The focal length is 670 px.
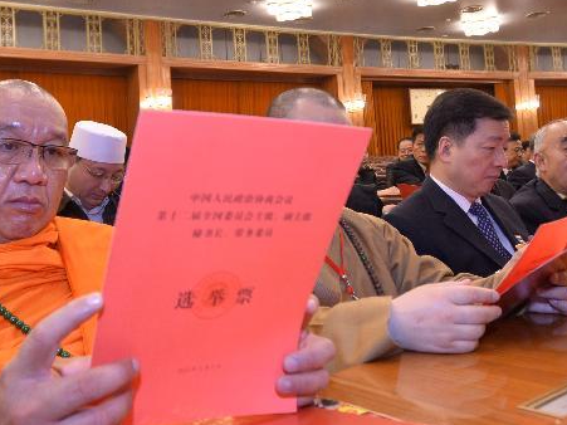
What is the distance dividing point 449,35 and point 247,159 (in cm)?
1183

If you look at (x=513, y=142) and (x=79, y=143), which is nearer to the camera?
(x=79, y=143)

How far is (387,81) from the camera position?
1175 centimetres

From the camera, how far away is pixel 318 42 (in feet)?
35.3

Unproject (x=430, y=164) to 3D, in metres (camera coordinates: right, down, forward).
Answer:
(0.53, -0.18, 2.42)

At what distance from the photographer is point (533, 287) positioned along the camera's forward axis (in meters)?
1.07

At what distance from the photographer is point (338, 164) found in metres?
0.58

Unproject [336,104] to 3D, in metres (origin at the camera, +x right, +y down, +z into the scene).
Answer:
(0.13, -0.26, 1.62)

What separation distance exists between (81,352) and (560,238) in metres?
0.78

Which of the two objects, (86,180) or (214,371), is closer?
(214,371)

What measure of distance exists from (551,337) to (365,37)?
1063 centimetres

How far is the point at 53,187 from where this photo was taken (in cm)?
134

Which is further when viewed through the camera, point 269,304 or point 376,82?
point 376,82

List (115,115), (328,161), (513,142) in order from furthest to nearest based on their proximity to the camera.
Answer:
(115,115) > (513,142) > (328,161)

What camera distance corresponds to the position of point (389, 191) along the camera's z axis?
593 cm

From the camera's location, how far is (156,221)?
512mm

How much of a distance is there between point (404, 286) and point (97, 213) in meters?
2.10

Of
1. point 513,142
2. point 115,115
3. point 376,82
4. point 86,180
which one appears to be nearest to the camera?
point 86,180

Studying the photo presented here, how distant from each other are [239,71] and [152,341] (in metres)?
9.94

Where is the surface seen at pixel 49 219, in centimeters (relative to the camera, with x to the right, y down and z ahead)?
(-47, 1, 136)

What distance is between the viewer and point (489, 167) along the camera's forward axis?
2.23 m

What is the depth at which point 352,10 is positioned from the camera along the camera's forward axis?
9.59 m

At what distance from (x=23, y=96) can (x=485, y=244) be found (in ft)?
4.84
